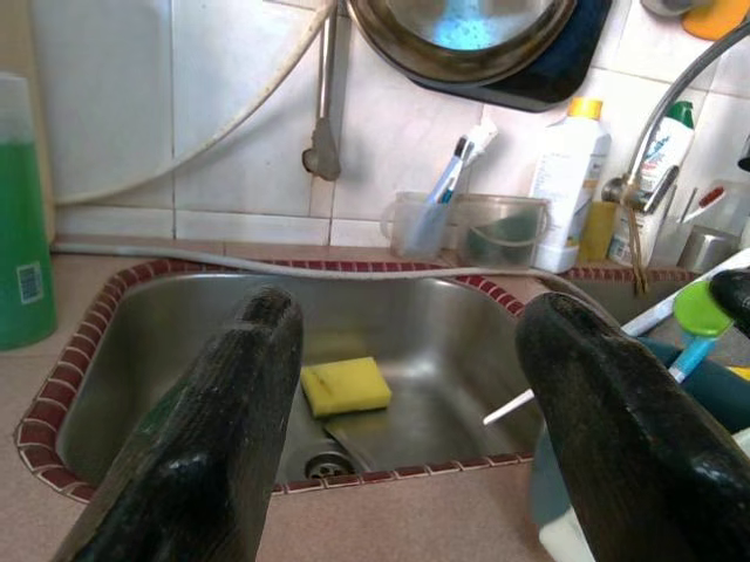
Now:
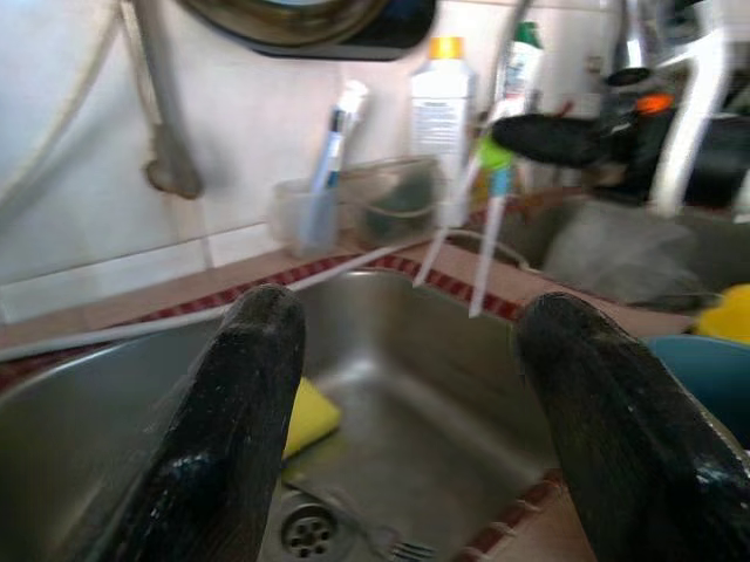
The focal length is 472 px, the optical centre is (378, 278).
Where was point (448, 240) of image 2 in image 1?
[540, 280]
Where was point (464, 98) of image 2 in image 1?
[591, 156]
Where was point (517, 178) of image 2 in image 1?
[636, 249]
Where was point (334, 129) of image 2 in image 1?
[457, 154]
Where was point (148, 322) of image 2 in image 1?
[268, 264]
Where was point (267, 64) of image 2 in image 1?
[420, 94]
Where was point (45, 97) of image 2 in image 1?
[253, 86]
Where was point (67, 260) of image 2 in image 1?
[229, 205]
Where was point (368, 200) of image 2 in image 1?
[474, 223]
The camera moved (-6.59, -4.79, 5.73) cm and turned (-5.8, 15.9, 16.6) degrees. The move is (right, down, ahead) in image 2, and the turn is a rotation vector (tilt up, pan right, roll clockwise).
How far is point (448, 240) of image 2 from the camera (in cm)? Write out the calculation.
Same point in image 1: (540, 280)
Lens distortion: small
Without the rotation = (540, 280) rotated by (5.8, -15.9, -16.6) degrees = (393, 208)
Shift in x = 393 - 448 = -55 px
Pixels from centre = 393 - 378 = 15 px
Depth = (focal length * move right - pixels from centre * move ahead) / shift = (472 * (-6.59) - 15 * 5.73) / (-55) = (-3110.48 - 85.95) / (-55) = -3196.43 / (-55) = 58.1 cm
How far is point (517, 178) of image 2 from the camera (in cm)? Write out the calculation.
Same point in image 1: (636, 249)
Lens distortion: small
Without the rotation = (636, 249) rotated by (5.8, -15.9, -16.6) degrees = (466, 157)
Shift in x = 466 - 517 = -51 px
Pixels from centre = 466 - 378 = 88 px
Depth = (focal length * move right - pixels from centre * move ahead) / shift = (472 * (-6.59) - 88 * 5.73) / (-51) = (-3110.48 - 504.24) / (-51) = -3614.72 / (-51) = 70.9 cm
